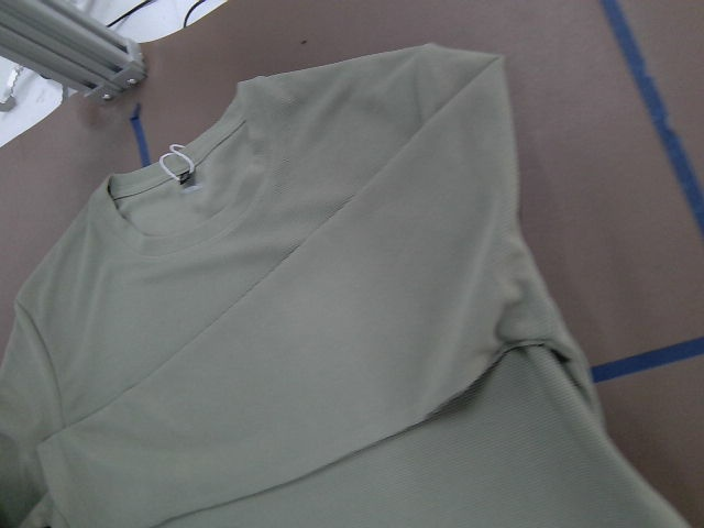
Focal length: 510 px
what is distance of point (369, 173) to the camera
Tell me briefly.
Point (369, 173) appears at a camera distance of 400 millimetres.
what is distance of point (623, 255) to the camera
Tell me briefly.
Point (623, 255) appears at a camera distance of 328 millimetres.
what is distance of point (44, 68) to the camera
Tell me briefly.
Point (44, 68) appears at a camera distance of 441 millimetres.
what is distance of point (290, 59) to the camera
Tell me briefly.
Point (290, 59) appears at a camera distance of 437 millimetres.
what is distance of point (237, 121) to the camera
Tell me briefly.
Point (237, 121) appears at a camera distance of 451 millimetres.
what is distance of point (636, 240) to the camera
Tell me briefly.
Point (636, 240) appears at a camera distance of 326 millimetres.
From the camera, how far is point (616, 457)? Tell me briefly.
The scene depth at point (616, 457) is 300 millimetres.
